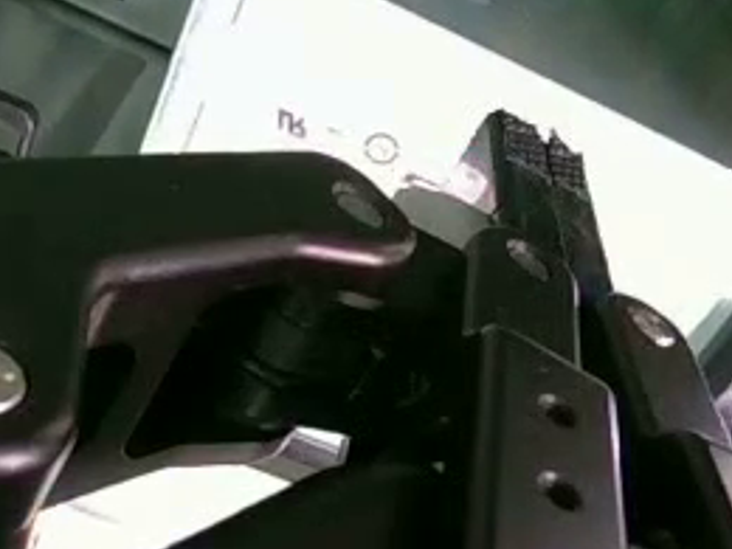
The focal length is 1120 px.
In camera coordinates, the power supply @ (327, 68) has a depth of 207 mm.
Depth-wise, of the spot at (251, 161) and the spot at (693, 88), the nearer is the spot at (251, 161).
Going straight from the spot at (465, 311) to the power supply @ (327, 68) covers 100 mm.
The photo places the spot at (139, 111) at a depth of 336 mm.
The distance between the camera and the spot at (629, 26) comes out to 251 mm.
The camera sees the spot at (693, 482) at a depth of 102 mm.
